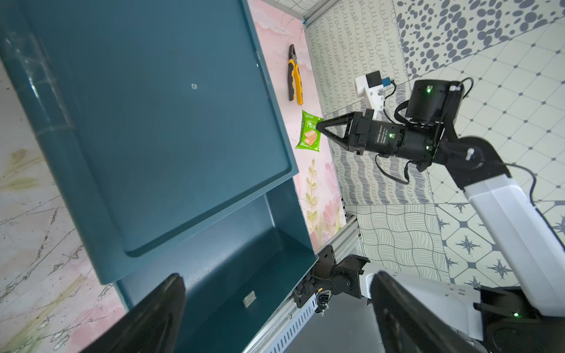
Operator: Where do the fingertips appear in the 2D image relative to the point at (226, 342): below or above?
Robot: above
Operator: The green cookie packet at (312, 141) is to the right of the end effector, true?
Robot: yes
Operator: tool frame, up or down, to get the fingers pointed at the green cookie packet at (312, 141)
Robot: down
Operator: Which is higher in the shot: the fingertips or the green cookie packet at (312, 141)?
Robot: the green cookie packet at (312, 141)
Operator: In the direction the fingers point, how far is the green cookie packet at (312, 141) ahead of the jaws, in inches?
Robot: roughly 14.3 inches
